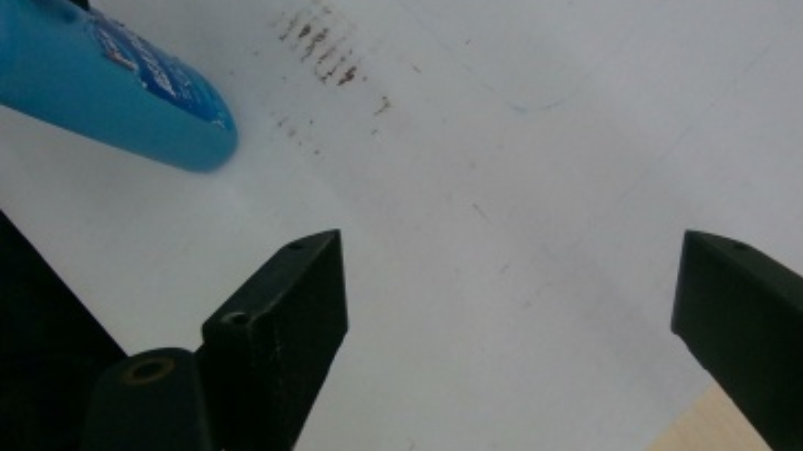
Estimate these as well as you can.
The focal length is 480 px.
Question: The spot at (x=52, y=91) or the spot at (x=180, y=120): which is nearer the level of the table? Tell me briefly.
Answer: The spot at (x=180, y=120) is lower.

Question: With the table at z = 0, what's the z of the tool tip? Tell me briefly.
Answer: The tips are 7.9 in up.

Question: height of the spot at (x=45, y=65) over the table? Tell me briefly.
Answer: It's 5.6 in up.

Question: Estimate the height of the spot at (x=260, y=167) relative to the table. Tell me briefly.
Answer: It's 0.0 in up.

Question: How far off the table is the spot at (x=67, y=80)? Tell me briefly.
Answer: It's 5.1 in up.

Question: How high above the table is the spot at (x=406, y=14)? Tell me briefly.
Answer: Its height is 0.0 in.

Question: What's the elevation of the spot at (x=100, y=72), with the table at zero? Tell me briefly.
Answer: Its height is 4.7 in.

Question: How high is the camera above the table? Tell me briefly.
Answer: It's 12.3 in up.

